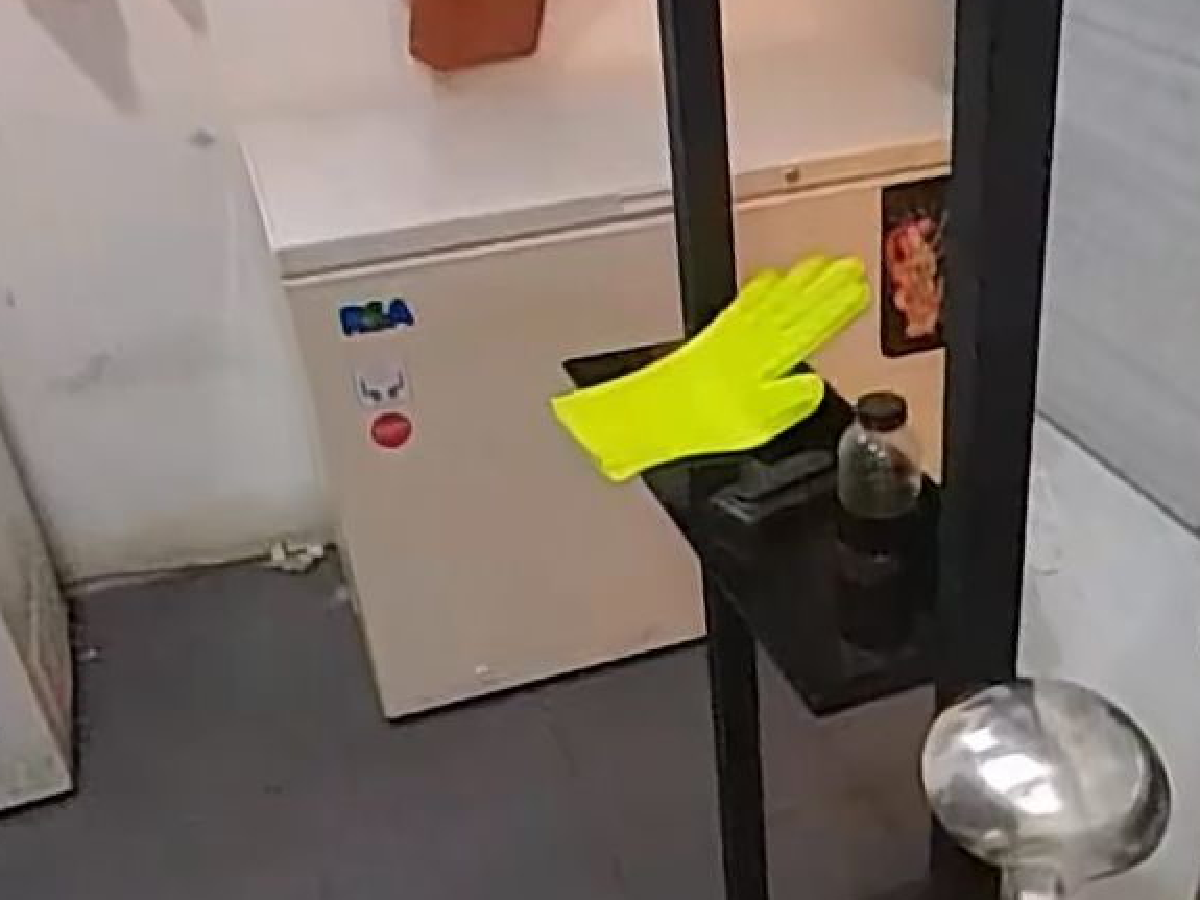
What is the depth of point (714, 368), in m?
1.067
